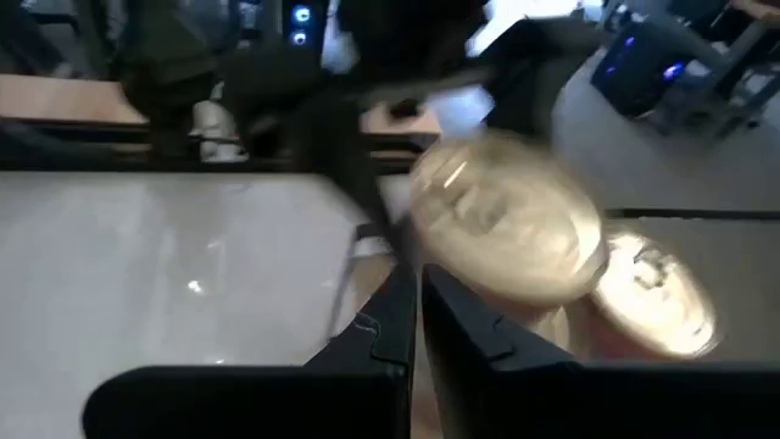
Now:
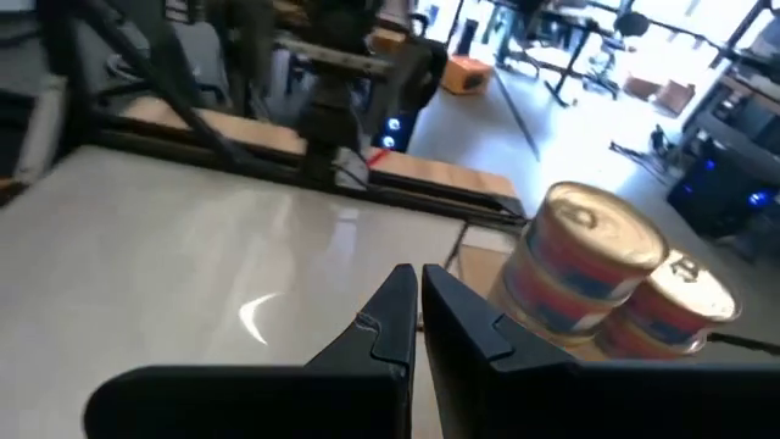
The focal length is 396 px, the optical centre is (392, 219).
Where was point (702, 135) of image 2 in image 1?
[621, 9]
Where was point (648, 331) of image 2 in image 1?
hidden
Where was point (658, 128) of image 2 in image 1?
[579, 5]
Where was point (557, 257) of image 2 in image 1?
hidden
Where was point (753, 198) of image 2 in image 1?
[668, 71]
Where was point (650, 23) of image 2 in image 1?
out of view
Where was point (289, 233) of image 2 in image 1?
[146, 246]
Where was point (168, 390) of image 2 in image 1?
on the gripper
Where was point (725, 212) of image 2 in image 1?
[644, 89]
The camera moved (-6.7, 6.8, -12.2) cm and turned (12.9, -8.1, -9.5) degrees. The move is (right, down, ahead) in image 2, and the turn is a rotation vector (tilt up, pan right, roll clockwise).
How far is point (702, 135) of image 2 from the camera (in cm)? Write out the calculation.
Match in image 1: (621, 9)
Lens distortion: small
Without the rotation = (621, 9) rotated by (-12.9, 8.1, 9.5) degrees = (706, 142)
Shift in y = 142 - 135 = 7 px, too small to triangulate
Depth by eye ≈ 335.2 cm
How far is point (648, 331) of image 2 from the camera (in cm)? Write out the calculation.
Match in image 1: hidden, so can't triangulate
Depth by eye ≈ 30.8 cm
